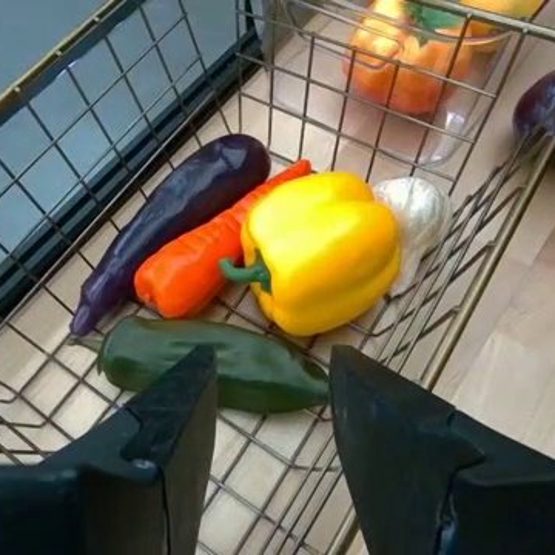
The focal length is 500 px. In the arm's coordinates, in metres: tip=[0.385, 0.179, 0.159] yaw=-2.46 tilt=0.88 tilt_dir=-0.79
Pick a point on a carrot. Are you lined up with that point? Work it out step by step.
Carrot: at (196, 262)
Going straight down, the gripper lands at: (292, 486)
Error right in the image ~ -0.044 m
Error up in the image ~ 0.111 m
Image right, in the arm's axes = (cos(yaw), sin(yaw)) = (cos(-2.46), sin(-2.46)) = (-0.777, -0.630)
Image up, in the arm's axes = (-sin(yaw), cos(yaw)) = (0.630, -0.777)
Move = error right * image right + error up * image up = -0.044 * (-0.777, -0.630) + 0.111 * (0.630, -0.777) = (0.104, -0.059) m
New position = tip + move = (0.385, 0.179) + (0.104, -0.059) = (0.489, 0.120) m
Length of the move = sqrt(0.104**2 + (-0.059)**2) = 0.120 m
Lined up (within 0.02 m)? 0.120 >= 0.02, so no
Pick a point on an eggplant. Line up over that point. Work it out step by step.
Eggplant: at (171, 207)
Going straight down, the gripper lands at: (292, 486)
Error right in the image ~ -0.060 m
Error up in the image ~ 0.149 m
Image right, in the arm's axes = (cos(yaw), sin(yaw)) = (cos(-2.46), sin(-2.46)) = (-0.777, -0.630)
Image up, in the arm's axes = (-sin(yaw), cos(yaw)) = (0.630, -0.777)
Move = error right * image right + error up * image up = -0.060 * (-0.777, -0.630) + 0.149 * (0.630, -0.777) = (0.140, -0.078) m
New position = tip + move = (0.385, 0.179) + (0.140, -0.078) = (0.525, 0.101) m
Length of the move = sqrt(0.140**2 + (-0.078)**2) = 0.160 m
Lined up to begin with (within 0.02 m)? 0.160 >= 0.02, so no
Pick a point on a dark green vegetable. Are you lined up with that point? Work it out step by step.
Dark green vegetable: at (264, 370)
Going straight down, the gripper lands at: (292, 486)
Error right in the image ~ -0.010 m
Error up in the image ~ 0.051 m
Image right, in the arm's axes = (cos(yaw), sin(yaw)) = (cos(-2.46), sin(-2.46)) = (-0.777, -0.630)
Image up, in the arm's axes = (-sin(yaw), cos(yaw)) = (0.630, -0.777)
Move = error right * image right + error up * image up = -0.010 * (-0.777, -0.630) + 0.051 * (0.630, -0.777) = (0.040, -0.033) m
New position = tip + move = (0.385, 0.179) + (0.040, -0.033) = (0.425, 0.146) m
Length of the move = sqrt(0.040**2 + (-0.033)**2) = 0.052 m
Lined up (within 0.02 m)? 0.052 >= 0.02, so no
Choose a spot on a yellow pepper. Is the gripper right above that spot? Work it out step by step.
Yellow pepper: at (326, 247)
Going straight down, the gripper lands at: (292, 486)
Error right in the image ~ 0.024 m
Error up in the image ~ 0.094 m
Image right, in the arm's axes = (cos(yaw), sin(yaw)) = (cos(-2.46), sin(-2.46)) = (-0.777, -0.630)
Image up, in the arm's axes = (-sin(yaw), cos(yaw)) = (0.630, -0.777)
Move = error right * image right + error up * image up = 0.024 * (-0.777, -0.630) + 0.094 * (0.630, -0.777) = (0.041, -0.088) m
New position = tip + move = (0.385, 0.179) + (0.041, -0.088) = (0.426, 0.091) m
Length of the move = sqrt(0.041**2 + (-0.088)**2) = 0.097 m
Lined up (within 0.02 m)? 0.097 >= 0.02, so no
